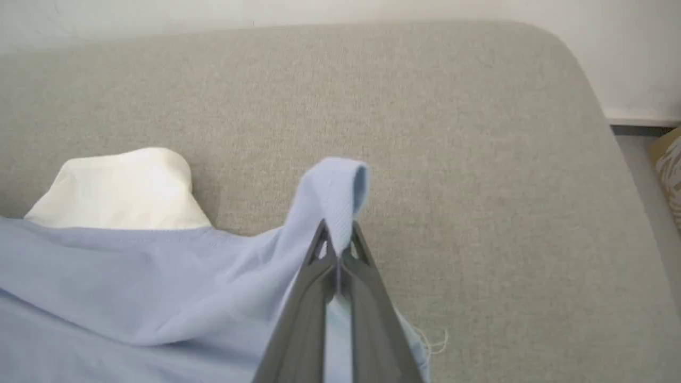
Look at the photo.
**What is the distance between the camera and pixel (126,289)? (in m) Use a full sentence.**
Pixel (126,289) has a depth from the camera of 0.181 meters.

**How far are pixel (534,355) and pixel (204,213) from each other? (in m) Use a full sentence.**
Measured point to point, pixel (534,355) and pixel (204,213) are 0.260 meters apart.

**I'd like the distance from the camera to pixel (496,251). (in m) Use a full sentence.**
Pixel (496,251) appears at a camera distance of 0.200 meters.

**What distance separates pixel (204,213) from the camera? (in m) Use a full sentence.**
The distance between the lens and pixel (204,213) is 0.209 meters.

